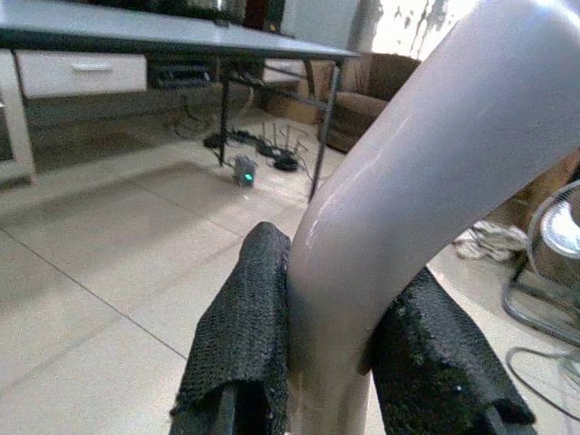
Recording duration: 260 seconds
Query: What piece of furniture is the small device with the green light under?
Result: The table
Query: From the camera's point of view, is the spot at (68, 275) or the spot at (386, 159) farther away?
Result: The spot at (68, 275).
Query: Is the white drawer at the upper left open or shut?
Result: Shut
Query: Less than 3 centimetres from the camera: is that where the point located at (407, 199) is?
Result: No.
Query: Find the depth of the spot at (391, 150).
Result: Roughly 6.1 centimetres.
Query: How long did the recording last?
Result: 260 seconds
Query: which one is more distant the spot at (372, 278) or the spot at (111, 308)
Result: The spot at (111, 308).
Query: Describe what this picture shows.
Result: A smooth pale tube-shaped object is held between dark, textured gripper fingers in a room with a tiled floor, a long table, cables and a brown sofa in the background.
